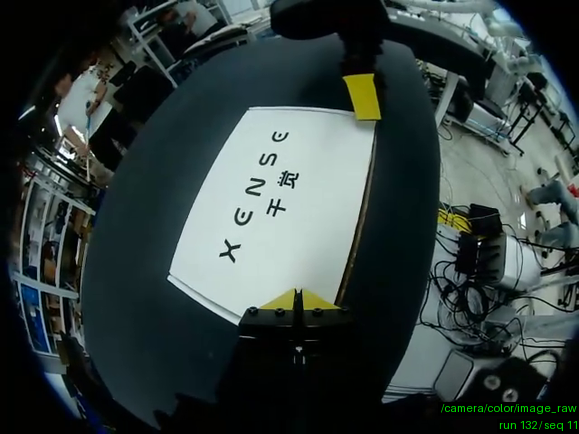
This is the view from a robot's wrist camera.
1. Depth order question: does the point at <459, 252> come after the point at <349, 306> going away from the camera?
yes
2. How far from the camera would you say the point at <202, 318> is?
166 millimetres or so.
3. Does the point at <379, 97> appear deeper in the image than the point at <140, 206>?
no
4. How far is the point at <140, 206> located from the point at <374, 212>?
approx 356 millimetres
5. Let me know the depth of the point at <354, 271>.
151 millimetres.
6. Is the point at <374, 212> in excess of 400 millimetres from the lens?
no
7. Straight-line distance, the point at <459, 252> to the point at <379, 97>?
I'd say 927 millimetres.
